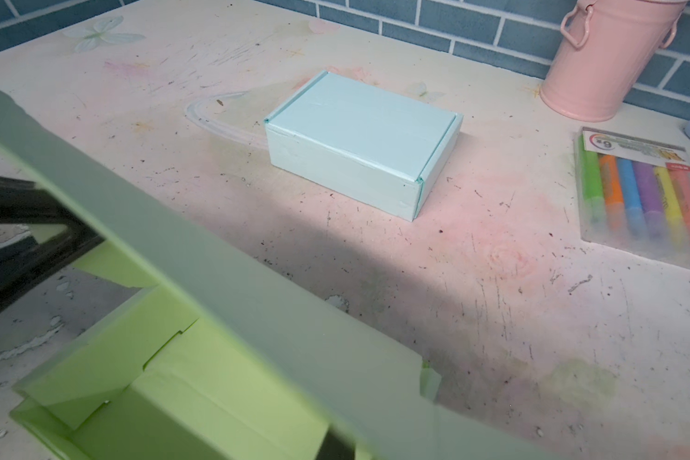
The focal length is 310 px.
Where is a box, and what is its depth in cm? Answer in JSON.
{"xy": [368, 141], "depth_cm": 26.7}
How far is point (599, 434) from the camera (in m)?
0.186
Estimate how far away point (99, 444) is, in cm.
16.7
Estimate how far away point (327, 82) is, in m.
0.321
